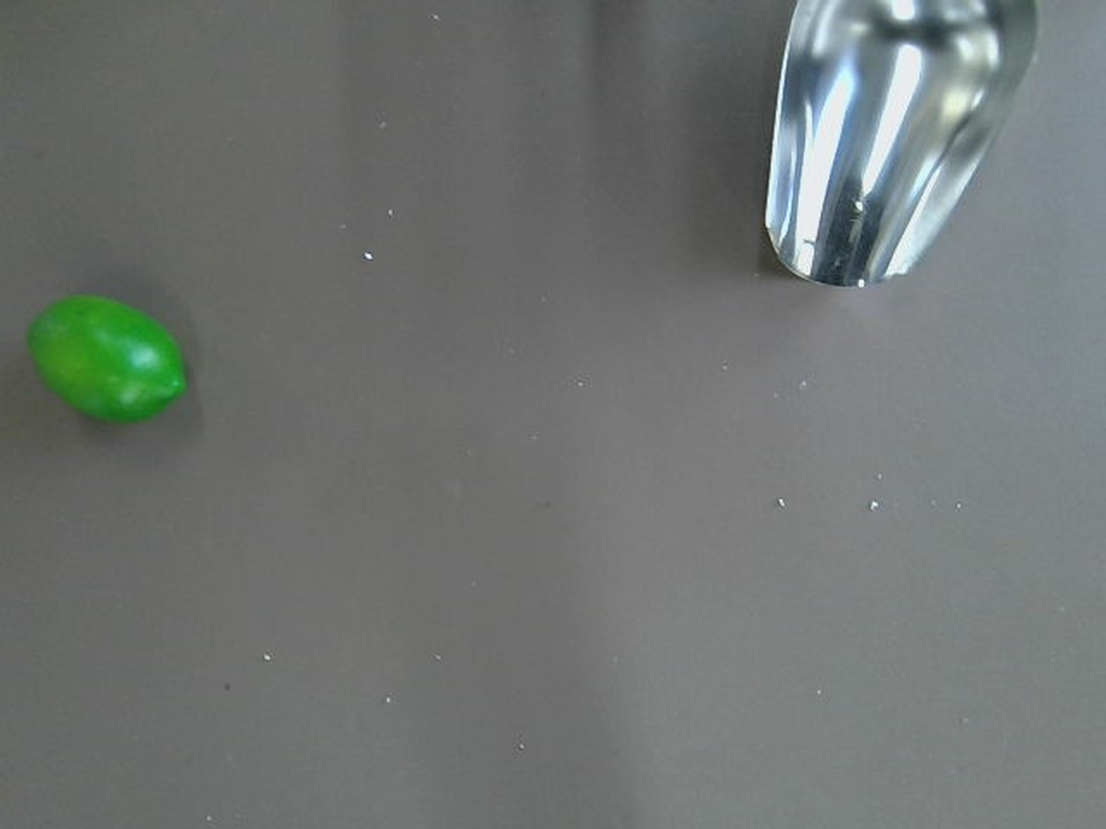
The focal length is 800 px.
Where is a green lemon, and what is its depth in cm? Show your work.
Location: (106, 358)
Opposite edges: (52, 304), (159, 411)
Size in pixels = sqrt((159 - 52)^2 + (411 - 304)^2) = 151 px
Real size ≈ 6.7 cm
Depth = focal length * real size / size in pixels = 800 * 6.7 / 151 = 35.5 cm
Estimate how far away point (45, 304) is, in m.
0.398
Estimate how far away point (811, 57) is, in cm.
33.6
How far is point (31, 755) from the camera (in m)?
0.398
